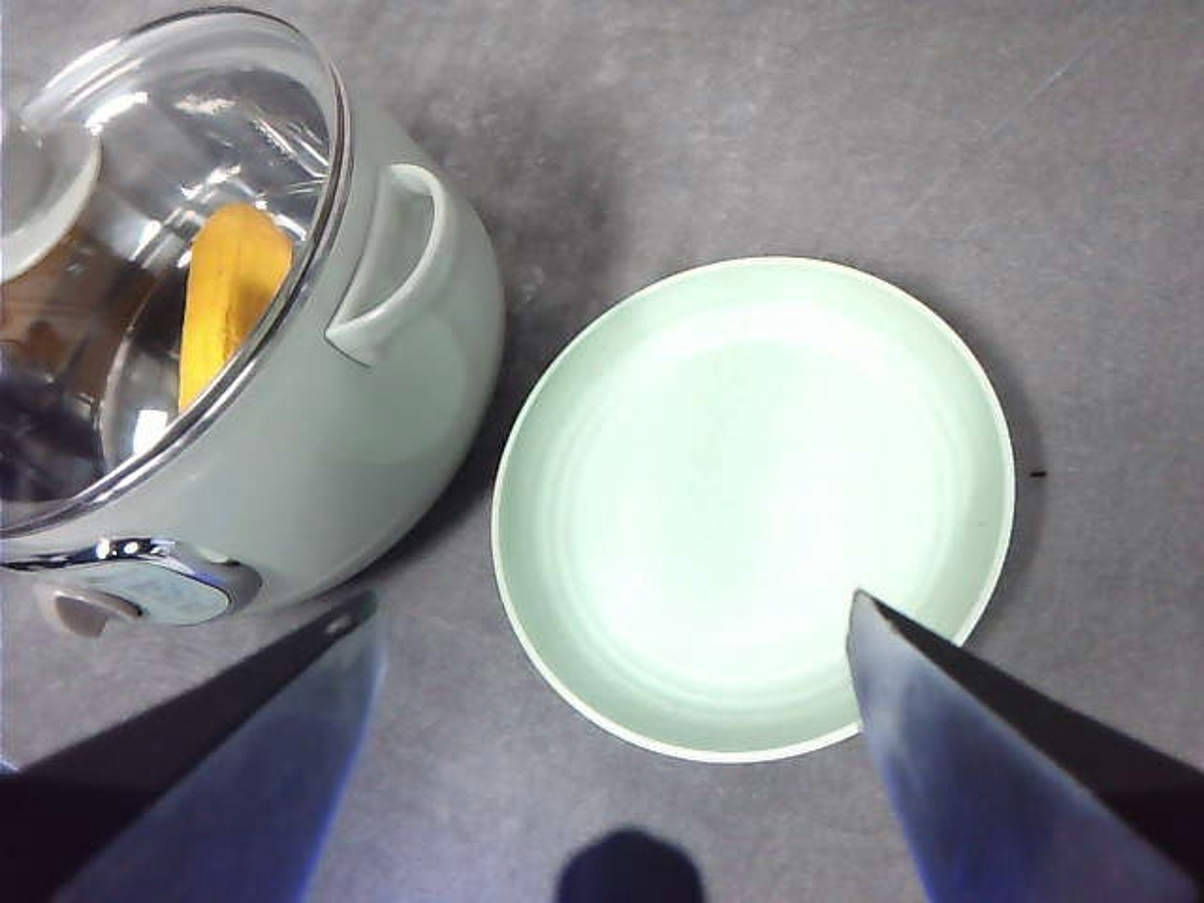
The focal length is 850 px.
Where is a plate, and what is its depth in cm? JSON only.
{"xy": [766, 437], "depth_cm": 34.6}
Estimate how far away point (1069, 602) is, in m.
0.29
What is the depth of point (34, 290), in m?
0.40
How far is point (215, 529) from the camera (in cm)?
30.8
